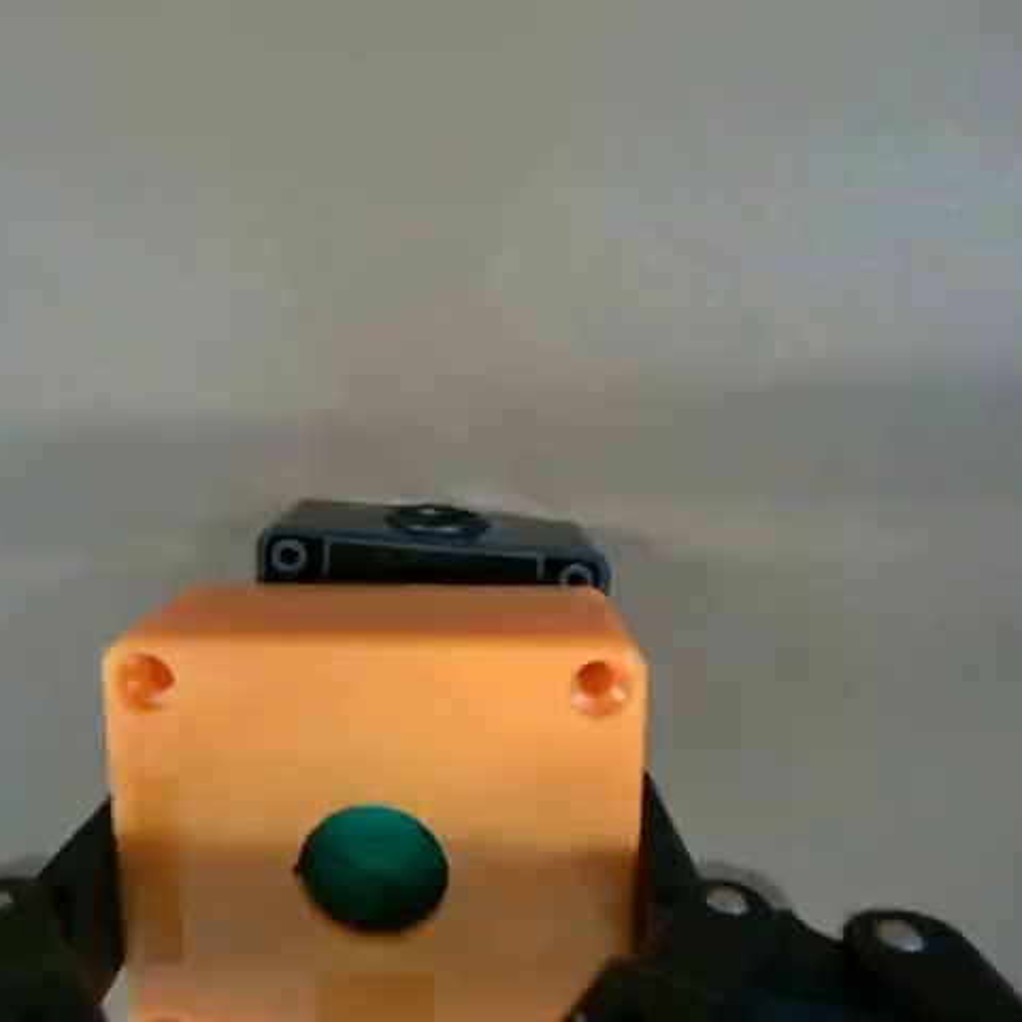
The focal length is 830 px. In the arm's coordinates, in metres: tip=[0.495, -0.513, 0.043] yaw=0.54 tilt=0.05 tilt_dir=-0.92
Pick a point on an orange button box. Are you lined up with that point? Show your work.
Orange button box: at (375, 733)
Where the gripper would land: (394, 790)
Gap right in the picture ≈ -0.001 m
Gap up in the picture ≈ 0.028 m
Picture right, in the arm's axes = (cos(yaw), sin(yaw)) = (cos(0.54), sin(0.54)) = (0.858, 0.514)
Picture up, in the arm's axes = (-sin(yaw), cos(yaw)) = (-0.514, 0.858)
Move = gap right * picture right + gap up * picture up = -0.001 * (0.858, 0.514) + 0.028 * (-0.514, 0.858) = (-0.015, 0.024) m
Target = tip + move = (0.495, -0.513) + (-0.015, 0.024) = (0.480, -0.489) m
Distance to move = sqrt((-0.015)^2 + 0.024^2) = 0.028 m
Lined up (within 0.02 m)? 0.028 >= 0.02, so no
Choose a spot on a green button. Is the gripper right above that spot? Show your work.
Green button: at (371, 867)
Where the gripper would land: (394, 790)
Gap right in the picture ≈ -0.001 m
Gap up in the picture ≈ 0.009 m, after correcting for the viewing angle (in raw pixels, the point is below the landing spot)
Picture right, in the arm's axes = (cos(yaw), sin(yaw)) = (cos(0.54), sin(0.54)) = (0.858, 0.514)
Picture up, in the arm's axes = (-sin(yaw), cos(yaw)) = (-0.514, 0.858)
Move = gap right * picture right + gap up * picture up = -0.001 * (0.858, 0.514) + 0.009 * (-0.514, 0.858) = (-0.005, 0.007) m
Target = tip + move = (0.495, -0.513) + (-0.005, 0.007) = (0.490, -0.506) m
Distance to move = sqrt((-0.005)^2 + 0.007^2) = 0.009 m
Lined up (within 0.02 m)? 0.009 < 0.02, so yes
